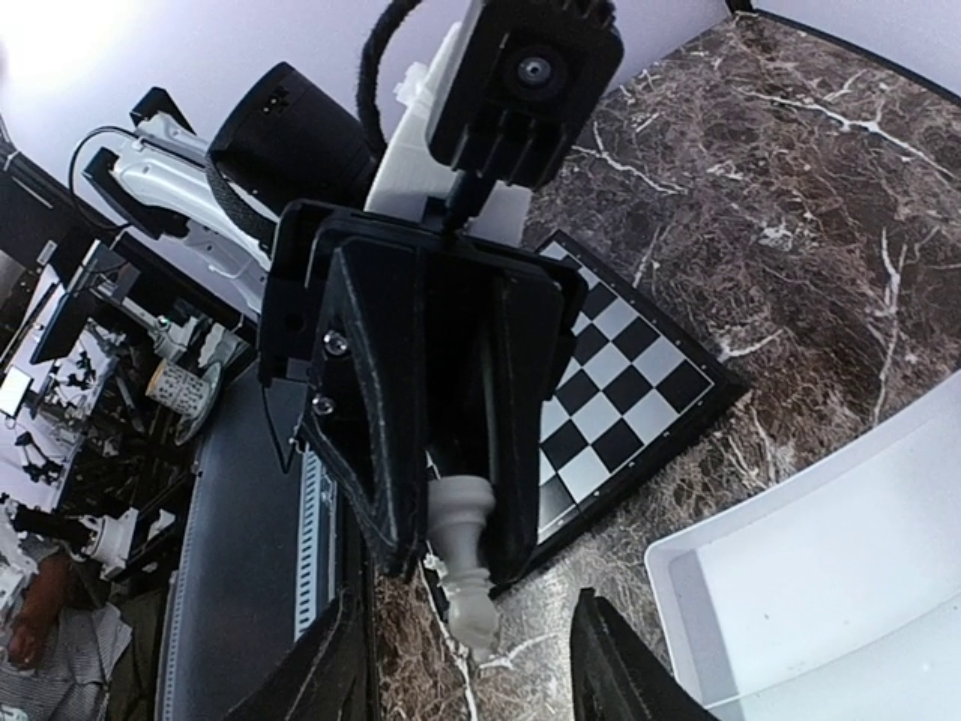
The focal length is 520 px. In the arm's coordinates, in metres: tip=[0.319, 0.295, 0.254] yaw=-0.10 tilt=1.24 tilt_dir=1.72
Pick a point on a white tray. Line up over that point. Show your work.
White tray: at (808, 604)
Where the gripper would land: (468, 622)
Gap right in the picture ≈ 0.060 m
Gap up in the picture ≈ 0.021 m
Picture right, in the arm's axes = (cos(yaw), sin(yaw)) = (cos(-0.10), sin(-0.10)) = (0.995, -0.100)
Picture up, in the arm's axes = (-sin(yaw), cos(yaw)) = (0.100, 0.995)
Move = gap right · picture right + gap up · picture up = 0.060 · (0.995, -0.100) + 0.021 · (0.100, 0.995) = (0.062, 0.015) m
New position = tip + move = (0.319, 0.295) + (0.062, 0.015) = (0.381, 0.310) m
Distance to move = √(0.062² + 0.015²) = 0.064 m
Lined up before the move (within 0.02 m)? 0.064 ≥ 0.02, so no
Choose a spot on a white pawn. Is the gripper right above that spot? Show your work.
White pawn: at (458, 499)
Where the gripper would land: (468, 622)
Gap right in the picture ≈ 0.006 m
Gap up in the picture ≈ 0.024 m
Picture right, in the arm's axes = (cos(yaw), sin(yaw)) = (cos(-0.10), sin(-0.10)) = (0.995, -0.100)
Picture up, in the arm's axes = (-sin(yaw), cos(yaw)) = (0.100, 0.995)
Move = gap right · picture right + gap up · picture up = 0.006 · (0.995, -0.100) + 0.024 · (0.100, 0.995) = (0.008, 0.023) m
New position = tip + move = (0.319, 0.295) + (0.008, 0.023) = (0.327, 0.318) m
Distance to move = √(0.008² + 0.023²) = 0.024 m
Lined up (within 0.02 m)? 0.024 ≥ 0.02, so no
